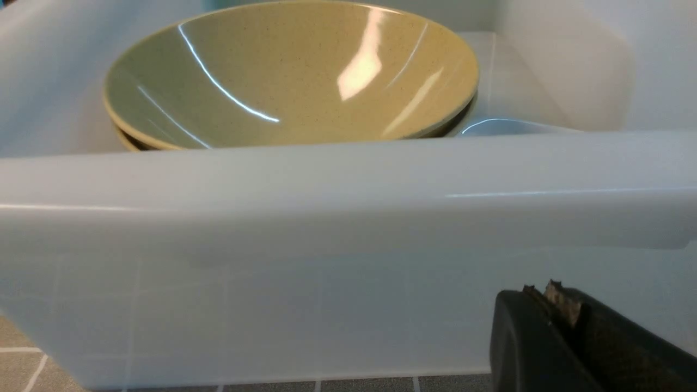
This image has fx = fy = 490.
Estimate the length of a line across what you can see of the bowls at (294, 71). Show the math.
Physical size ≈ 22.3 cm
Opposite edges: (104, 81), (477, 63)
Size in the image = √((477 − 104)² + (81 − 63)²) = 373 px
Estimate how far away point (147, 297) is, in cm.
17.6
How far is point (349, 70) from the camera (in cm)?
38.6
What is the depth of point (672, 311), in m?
0.183
